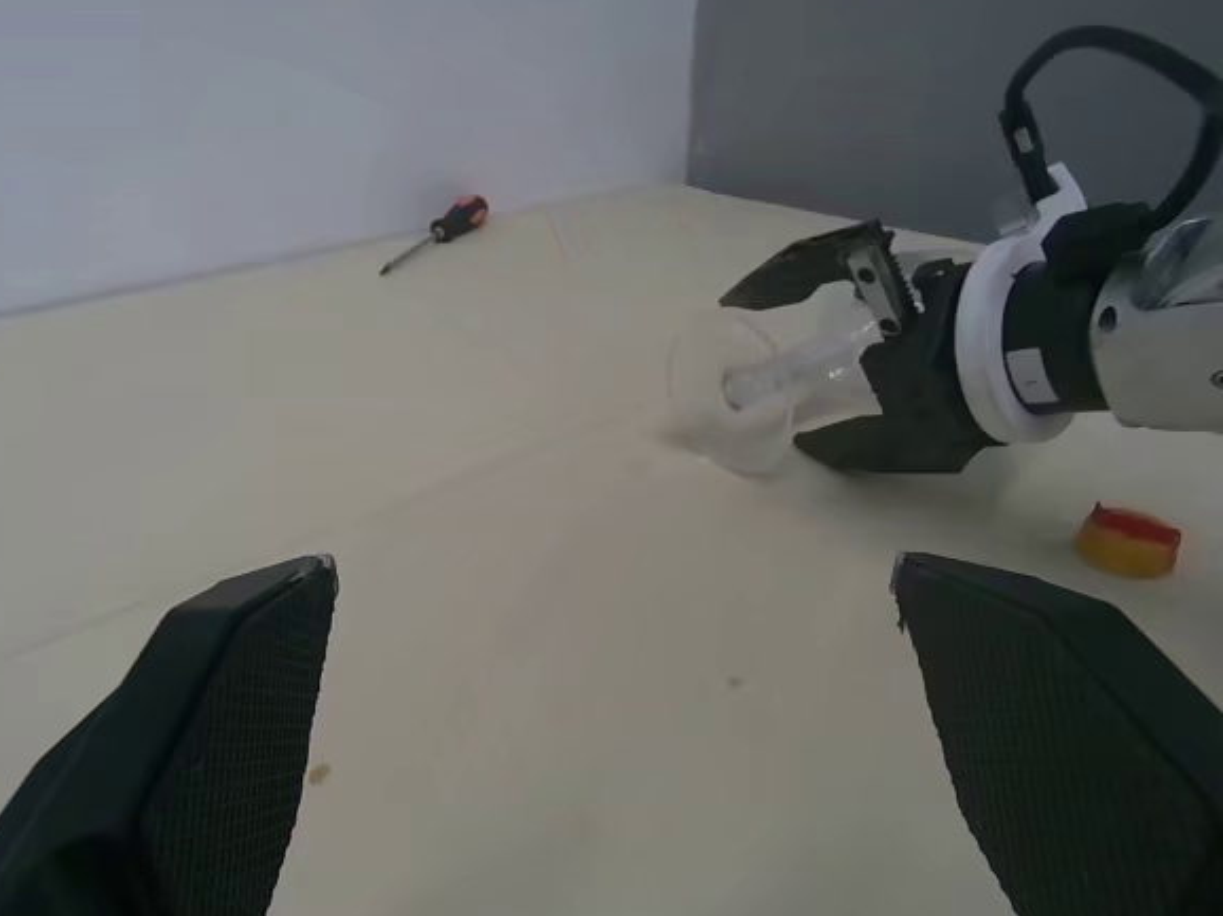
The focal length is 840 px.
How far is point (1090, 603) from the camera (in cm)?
7.6
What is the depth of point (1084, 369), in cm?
24.4
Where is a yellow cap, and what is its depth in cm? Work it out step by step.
Position in the image: (1126, 542)
Edges: (1119, 576), (1135, 512)
Size in pixels = sqrt((1135 - 1119)^2 + (576 - 512)^2) = 66 px
Real size: about 2.4 cm
Distance from the camera = focal length * real size / size in pixels = 840 * 2.4 / 66 = 30.5 cm
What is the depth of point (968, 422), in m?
0.28
